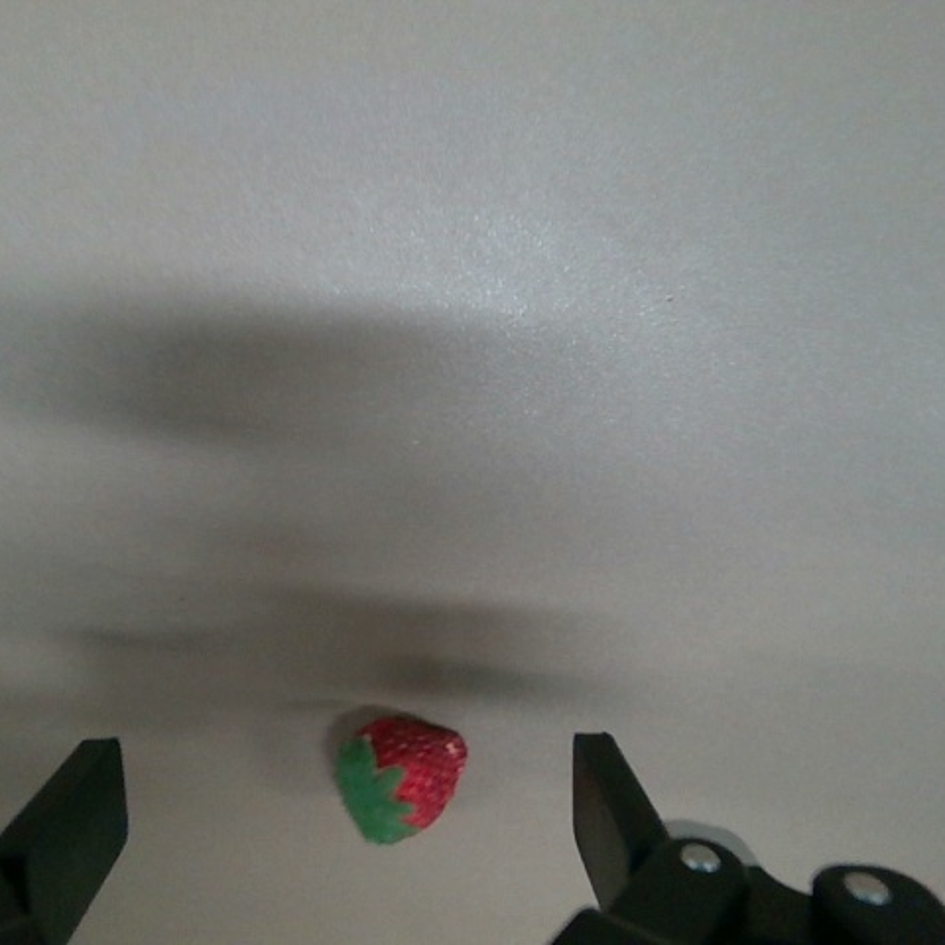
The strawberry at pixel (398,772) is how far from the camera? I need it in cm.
20.0 centimetres
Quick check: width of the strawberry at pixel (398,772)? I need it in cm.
3.6 centimetres
